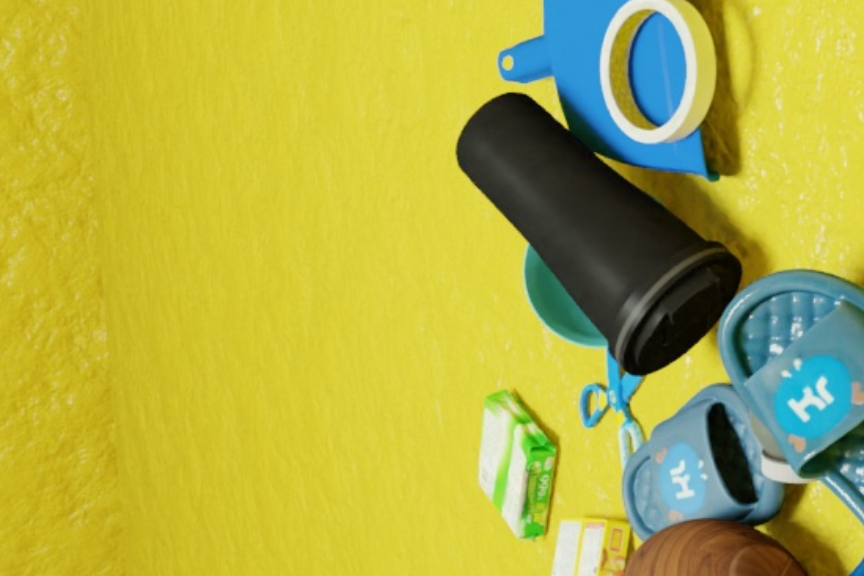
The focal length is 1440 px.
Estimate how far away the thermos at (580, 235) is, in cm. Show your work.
Edge pixels: (477, 110), (703, 336)
Physical size parallel to the image plane: about 22.0 cm
Size in the image = sqrt((703 - 477)^2 + (336 - 110)^2) = 320 px
Depth = focal length * physical size / size in the image = 1440 * 22.0 / 320 = 99.0 cm
